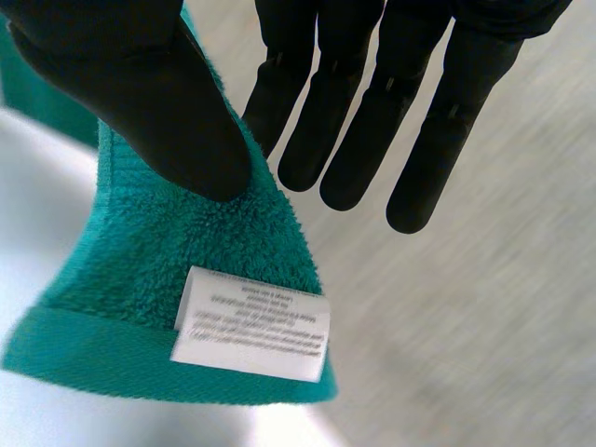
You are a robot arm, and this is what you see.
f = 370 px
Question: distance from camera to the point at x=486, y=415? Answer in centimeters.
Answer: It's about 48.1 cm away.

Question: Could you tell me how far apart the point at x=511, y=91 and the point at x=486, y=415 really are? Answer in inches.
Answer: ~17.2 in

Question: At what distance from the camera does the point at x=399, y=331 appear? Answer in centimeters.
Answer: Around 53.2 cm.

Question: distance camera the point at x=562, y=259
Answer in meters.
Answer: It's about 0.459 m away.

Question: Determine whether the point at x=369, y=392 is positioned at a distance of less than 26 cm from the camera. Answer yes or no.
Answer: no

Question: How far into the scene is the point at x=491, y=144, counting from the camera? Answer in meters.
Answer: It's 0.504 m away.

